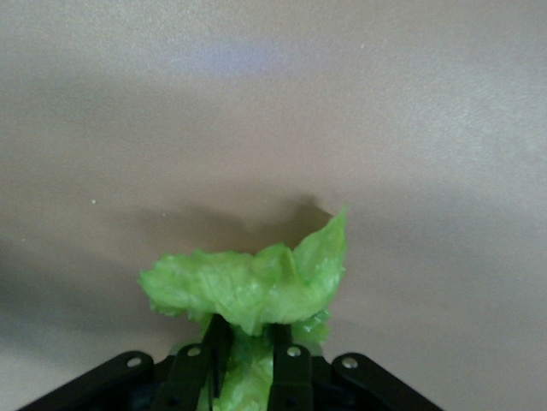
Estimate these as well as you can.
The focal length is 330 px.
Give me the direct distance from point (490,93) to point (292,283). I need it in cm. No need to be exact. Format: JSON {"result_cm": 11}
Give the 3D distance separating point (385,291) and point (230,393). I need it in cm. No need to be exact. Format: JSON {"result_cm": 8}
What's the camera depth reading for point (385,291) in cm? No need to be exact. Format: JSON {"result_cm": 16}
I'm wondering how far point (249,33) is from point (193,106). I need it in cm. No need to be exact. Format: JSON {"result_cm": 4}
Point (490,93) — depth in cm? No need to be exact. Format: JSON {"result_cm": 14}
Is point (292,283) in excess of 5.1cm from the lens? Format: JSON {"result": true}
Estimate depth: point (242,338). I need it in cm. No need to be exact. Format: JSON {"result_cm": 13}
What depth does the camera see point (230,393) at in cm? No need to be exact. Format: JSON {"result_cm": 13}
